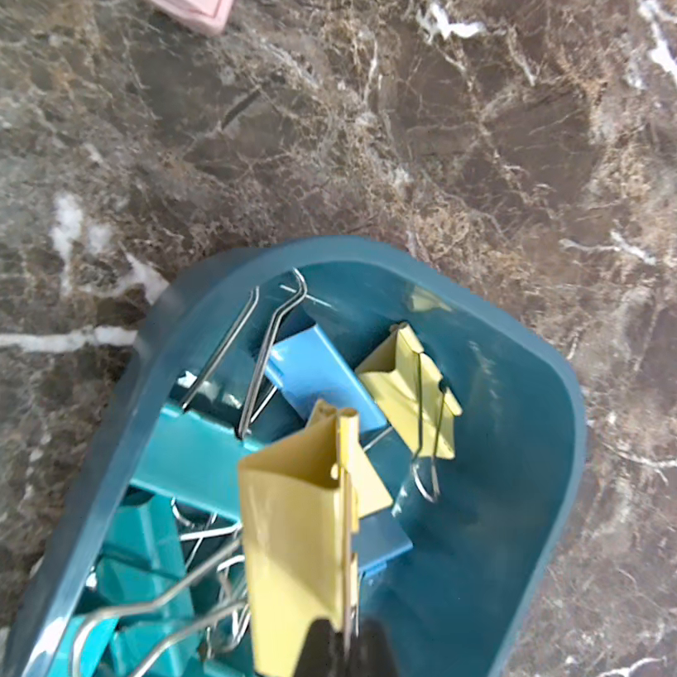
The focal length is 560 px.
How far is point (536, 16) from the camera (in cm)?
22.6
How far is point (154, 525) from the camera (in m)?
0.17
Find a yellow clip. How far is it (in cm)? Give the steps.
Position in the image: (400, 373)
Edge pixels: (380, 345), (454, 455)
Apparent size = sqrt((454 - 380)**2 + (455 - 345)**2) = 133 px
Real size ~ 5.3 cm
Distance = focal length * real size / apparent size = 560 * 5.3 / 133 = 22.3 cm
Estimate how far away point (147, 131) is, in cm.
16.4
